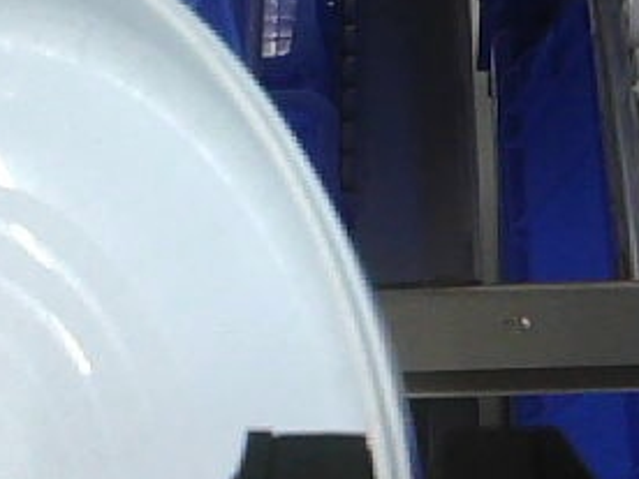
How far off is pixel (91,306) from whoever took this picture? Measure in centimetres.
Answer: approx. 15.2cm
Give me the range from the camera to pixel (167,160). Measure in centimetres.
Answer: approx. 14.7cm
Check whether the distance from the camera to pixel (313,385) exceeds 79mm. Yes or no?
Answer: yes
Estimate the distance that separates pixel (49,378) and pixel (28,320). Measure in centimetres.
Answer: approx. 0.8cm
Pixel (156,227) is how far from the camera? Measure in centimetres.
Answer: approx. 14.8cm
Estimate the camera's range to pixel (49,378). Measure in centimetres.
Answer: approx. 15.4cm
